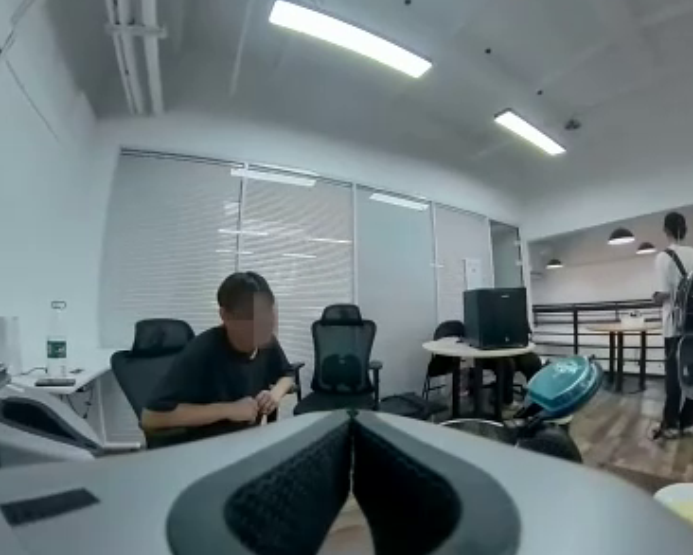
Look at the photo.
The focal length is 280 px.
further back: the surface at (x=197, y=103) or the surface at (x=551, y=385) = surface at (x=197, y=103)
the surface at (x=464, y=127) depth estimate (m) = 3.63
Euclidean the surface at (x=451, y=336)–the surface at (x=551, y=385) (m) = 2.80
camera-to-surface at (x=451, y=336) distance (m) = 2.86
